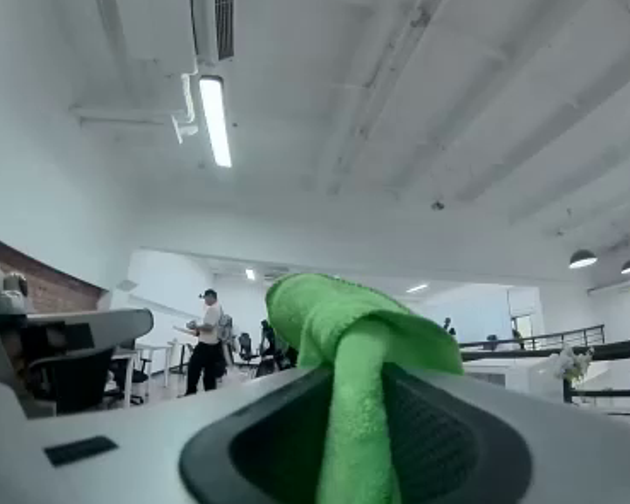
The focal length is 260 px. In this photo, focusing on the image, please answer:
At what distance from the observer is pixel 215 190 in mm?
3930

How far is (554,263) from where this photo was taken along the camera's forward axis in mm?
4203

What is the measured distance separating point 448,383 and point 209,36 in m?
2.087

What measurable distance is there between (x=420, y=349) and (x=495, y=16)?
2764mm

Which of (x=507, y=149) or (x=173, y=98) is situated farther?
(x=507, y=149)

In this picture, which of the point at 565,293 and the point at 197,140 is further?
the point at 565,293

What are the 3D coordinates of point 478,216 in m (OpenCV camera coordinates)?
(3.228, -0.696, 4.383)

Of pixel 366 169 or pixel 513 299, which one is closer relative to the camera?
pixel 366 169

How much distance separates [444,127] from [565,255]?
4.779m

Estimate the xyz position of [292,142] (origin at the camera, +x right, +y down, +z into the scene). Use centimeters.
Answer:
(-31.1, -140.3, 315.2)

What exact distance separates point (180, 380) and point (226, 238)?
106.99 inches

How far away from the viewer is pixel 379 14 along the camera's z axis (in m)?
1.514

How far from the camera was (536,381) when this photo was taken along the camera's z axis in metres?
0.660

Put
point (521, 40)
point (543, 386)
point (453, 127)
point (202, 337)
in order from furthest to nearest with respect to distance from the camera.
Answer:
point (202, 337) > point (453, 127) > point (521, 40) > point (543, 386)

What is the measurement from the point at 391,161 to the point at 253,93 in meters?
2.059

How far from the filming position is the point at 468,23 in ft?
4.760

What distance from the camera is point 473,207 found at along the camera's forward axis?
13.583 feet

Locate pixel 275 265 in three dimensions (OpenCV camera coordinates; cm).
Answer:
(-60.8, 21.1, 397.2)

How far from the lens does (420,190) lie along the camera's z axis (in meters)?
3.945

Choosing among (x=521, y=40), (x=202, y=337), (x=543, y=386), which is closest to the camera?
(x=543, y=386)

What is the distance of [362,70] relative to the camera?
2.048 meters

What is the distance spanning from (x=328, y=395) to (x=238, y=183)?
4.257m

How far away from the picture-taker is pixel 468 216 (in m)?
4.361
